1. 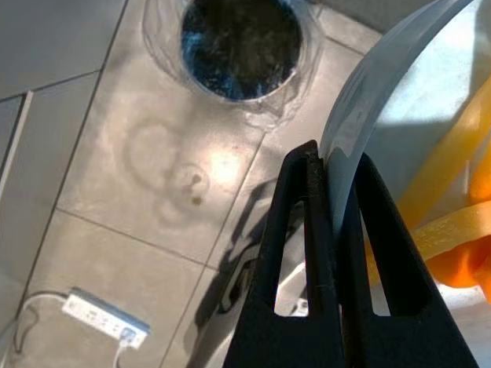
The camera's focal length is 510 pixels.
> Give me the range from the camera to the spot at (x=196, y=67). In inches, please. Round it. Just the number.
32
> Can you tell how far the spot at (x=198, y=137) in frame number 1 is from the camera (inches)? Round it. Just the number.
45
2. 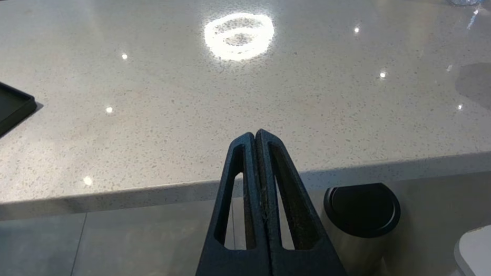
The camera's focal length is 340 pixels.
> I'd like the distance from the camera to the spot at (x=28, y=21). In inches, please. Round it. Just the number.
27
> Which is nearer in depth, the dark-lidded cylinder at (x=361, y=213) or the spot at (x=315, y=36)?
spot at (x=315, y=36)
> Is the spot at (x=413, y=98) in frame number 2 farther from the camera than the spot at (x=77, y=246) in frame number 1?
no
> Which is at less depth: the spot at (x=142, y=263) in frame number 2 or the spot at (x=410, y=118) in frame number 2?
spot at (x=410, y=118) in frame number 2
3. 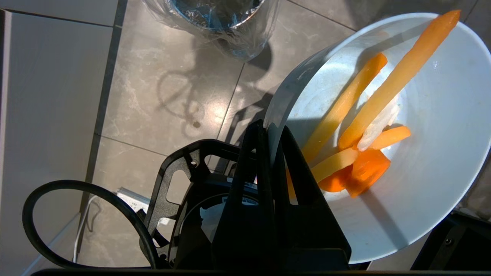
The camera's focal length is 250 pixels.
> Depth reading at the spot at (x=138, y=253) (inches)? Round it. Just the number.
40
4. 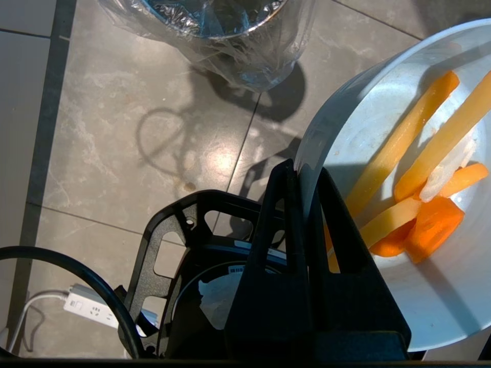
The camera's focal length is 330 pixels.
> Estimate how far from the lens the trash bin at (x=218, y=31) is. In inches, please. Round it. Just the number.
15
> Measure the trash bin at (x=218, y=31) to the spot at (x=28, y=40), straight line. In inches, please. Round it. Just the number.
11
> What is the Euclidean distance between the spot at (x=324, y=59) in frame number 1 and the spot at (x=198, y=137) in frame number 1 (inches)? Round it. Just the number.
13
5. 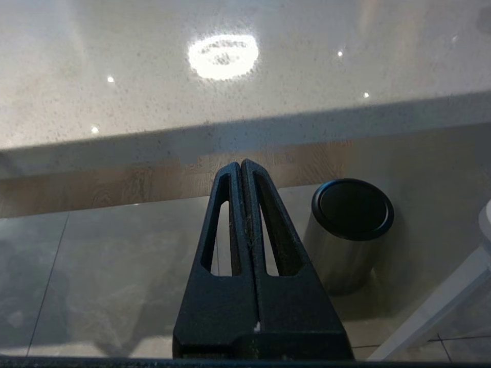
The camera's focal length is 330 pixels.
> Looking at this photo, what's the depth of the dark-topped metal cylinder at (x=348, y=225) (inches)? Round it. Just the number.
33
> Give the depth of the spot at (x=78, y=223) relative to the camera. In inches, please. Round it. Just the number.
47
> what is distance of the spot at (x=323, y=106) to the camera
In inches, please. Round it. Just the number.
12
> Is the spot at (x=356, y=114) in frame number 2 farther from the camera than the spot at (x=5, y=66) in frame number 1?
no
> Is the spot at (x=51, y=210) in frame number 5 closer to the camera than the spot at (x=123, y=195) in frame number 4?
no
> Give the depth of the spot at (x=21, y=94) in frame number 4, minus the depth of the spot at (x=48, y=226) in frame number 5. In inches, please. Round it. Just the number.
-27
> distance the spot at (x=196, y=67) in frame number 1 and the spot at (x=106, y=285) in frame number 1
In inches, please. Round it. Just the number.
26
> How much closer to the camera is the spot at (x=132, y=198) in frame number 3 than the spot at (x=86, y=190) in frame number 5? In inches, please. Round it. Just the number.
16
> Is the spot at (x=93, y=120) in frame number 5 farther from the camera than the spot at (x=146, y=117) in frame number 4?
no
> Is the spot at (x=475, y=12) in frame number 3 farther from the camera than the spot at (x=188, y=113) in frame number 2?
yes
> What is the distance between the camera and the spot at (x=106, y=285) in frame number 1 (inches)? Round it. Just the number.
50
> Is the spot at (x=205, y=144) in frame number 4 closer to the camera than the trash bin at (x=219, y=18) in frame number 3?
no
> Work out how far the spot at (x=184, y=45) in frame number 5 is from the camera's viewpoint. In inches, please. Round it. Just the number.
15
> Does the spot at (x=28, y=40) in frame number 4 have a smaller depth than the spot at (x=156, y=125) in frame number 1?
yes
